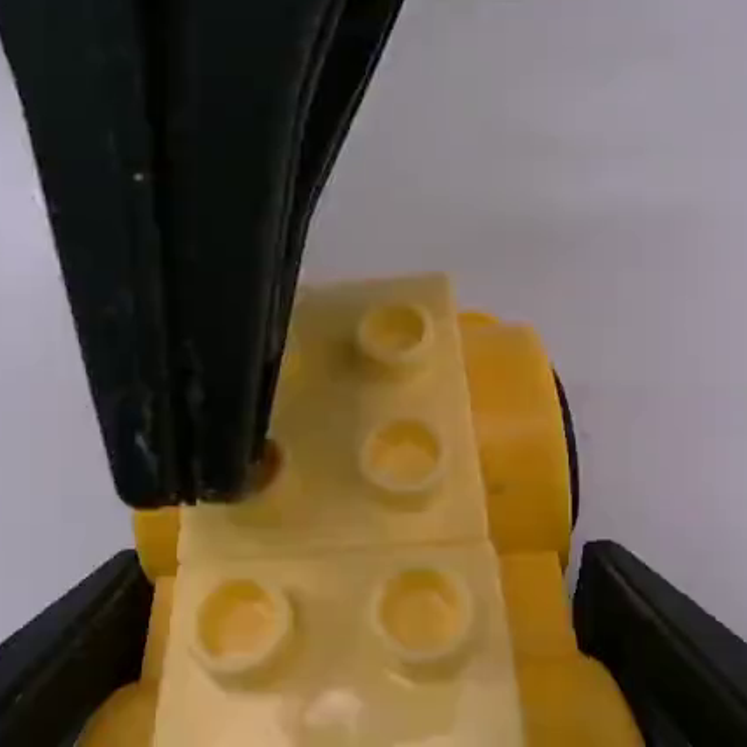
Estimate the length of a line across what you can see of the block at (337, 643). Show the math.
Real span ≈ 3.2 cm
Edges: (170, 643), (508, 643)
Span in the image = 508 - 170 = 338 px
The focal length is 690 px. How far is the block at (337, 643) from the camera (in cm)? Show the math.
Distance from the camera = focal length * real span / span in the image = 690 * 3.2 / 338 = 6.5 cm
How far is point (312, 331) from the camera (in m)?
0.084
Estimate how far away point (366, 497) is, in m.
0.071
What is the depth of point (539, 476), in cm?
8.2
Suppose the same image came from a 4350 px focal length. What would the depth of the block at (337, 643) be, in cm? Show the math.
Distance from the camera = focal length * real span / span in the image = 4350 * 3.2 / 338 = 41.2 cm
